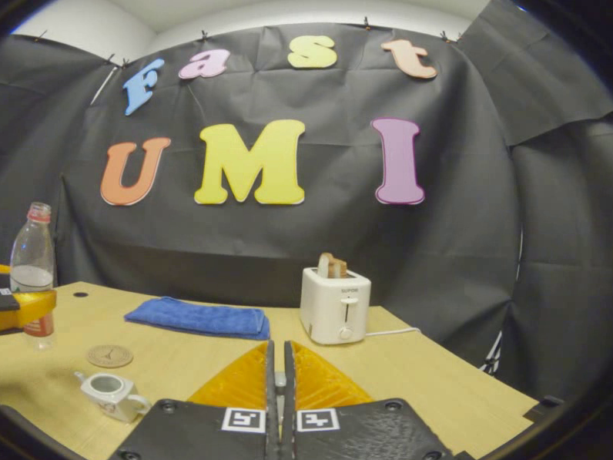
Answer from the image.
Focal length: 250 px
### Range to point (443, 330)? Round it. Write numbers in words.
sixty-five centimetres

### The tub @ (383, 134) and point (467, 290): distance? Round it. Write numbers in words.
no tub in this image

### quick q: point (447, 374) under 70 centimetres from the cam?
yes

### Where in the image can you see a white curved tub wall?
not in the image

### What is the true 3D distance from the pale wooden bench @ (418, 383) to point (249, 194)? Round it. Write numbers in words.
seventy-one centimetres

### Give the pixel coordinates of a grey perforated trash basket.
not in the image

